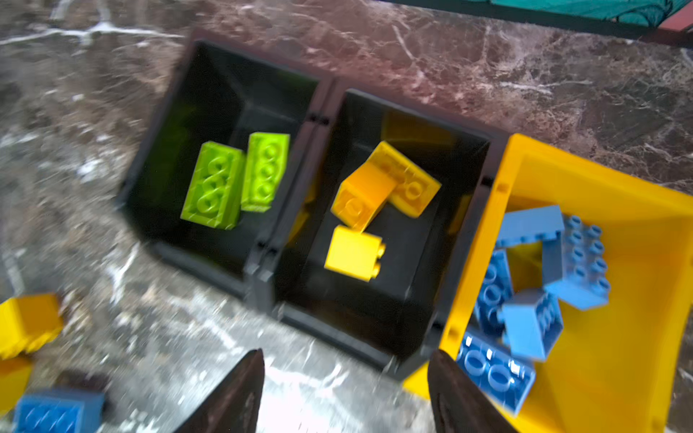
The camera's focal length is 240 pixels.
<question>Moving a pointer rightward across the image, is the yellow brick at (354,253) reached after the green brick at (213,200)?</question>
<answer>yes</answer>
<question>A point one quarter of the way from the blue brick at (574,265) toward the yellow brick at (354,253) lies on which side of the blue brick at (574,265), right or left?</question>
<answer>left</answer>
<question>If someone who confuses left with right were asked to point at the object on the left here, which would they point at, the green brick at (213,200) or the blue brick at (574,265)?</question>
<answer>the blue brick</answer>
